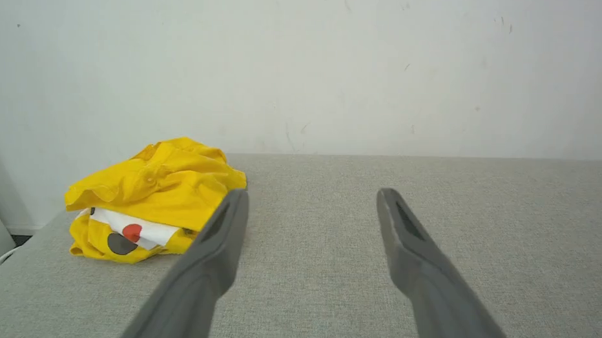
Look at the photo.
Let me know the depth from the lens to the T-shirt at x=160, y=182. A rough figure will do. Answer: About 13 inches
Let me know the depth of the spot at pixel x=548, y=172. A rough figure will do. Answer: About 17 inches
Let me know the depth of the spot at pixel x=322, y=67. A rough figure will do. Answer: About 24 inches
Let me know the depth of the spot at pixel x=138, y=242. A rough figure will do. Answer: About 12 inches
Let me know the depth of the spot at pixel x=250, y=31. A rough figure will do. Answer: About 23 inches
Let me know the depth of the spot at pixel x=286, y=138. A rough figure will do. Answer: About 27 inches
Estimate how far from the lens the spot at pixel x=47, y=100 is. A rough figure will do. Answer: About 28 inches
